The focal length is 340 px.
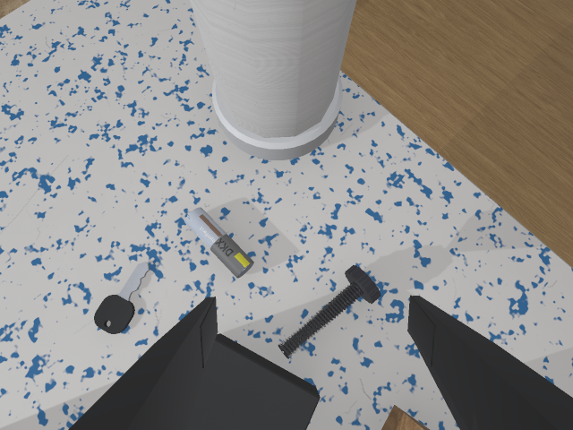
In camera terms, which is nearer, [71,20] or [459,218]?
[459,218]

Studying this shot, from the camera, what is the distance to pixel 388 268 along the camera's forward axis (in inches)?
8.55

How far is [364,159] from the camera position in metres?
0.238

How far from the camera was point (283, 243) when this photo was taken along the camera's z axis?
221mm

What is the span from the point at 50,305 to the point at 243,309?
119 millimetres

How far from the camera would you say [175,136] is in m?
0.243

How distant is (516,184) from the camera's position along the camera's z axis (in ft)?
3.649

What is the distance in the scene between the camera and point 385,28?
128.6cm

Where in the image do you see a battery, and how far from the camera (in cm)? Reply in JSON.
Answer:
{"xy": [218, 242], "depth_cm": 20.7}

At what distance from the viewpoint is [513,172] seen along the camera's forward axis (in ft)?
3.689

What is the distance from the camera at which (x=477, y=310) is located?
210mm

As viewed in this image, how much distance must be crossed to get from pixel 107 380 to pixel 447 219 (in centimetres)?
23.3

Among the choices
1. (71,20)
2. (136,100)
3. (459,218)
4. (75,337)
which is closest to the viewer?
(75,337)

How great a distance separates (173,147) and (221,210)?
6.0 centimetres

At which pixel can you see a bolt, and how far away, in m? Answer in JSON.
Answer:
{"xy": [334, 307], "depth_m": 0.195}

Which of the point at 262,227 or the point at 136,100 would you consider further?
the point at 136,100

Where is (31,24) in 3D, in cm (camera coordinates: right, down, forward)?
(-20.2, -15.1, 27.0)

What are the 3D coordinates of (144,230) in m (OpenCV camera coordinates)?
(-0.093, 0.010, 0.223)

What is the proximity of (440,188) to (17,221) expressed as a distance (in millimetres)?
284

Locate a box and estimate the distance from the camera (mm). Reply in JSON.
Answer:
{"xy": [250, 392], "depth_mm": 172}

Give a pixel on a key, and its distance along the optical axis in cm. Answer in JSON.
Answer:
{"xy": [120, 304], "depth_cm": 20.7}
